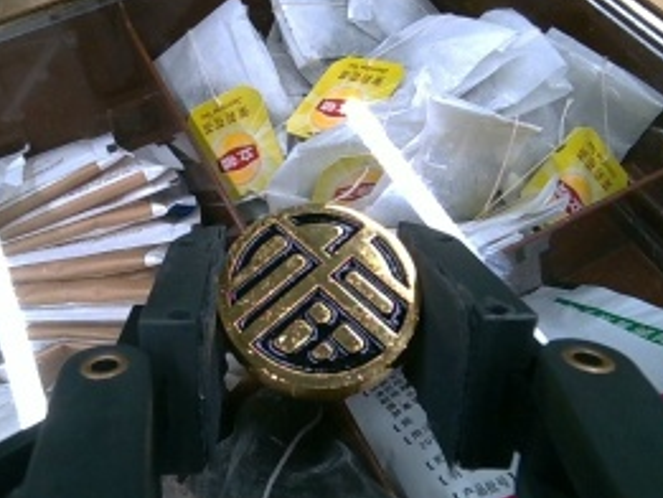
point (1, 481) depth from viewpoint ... 5.9 centimetres
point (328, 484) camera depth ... 10.1 centimetres
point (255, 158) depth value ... 16.1 centimetres
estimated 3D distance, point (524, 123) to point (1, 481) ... 13.9 centimetres
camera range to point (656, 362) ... 12.7 centimetres
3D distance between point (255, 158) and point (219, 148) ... 1.2 centimetres
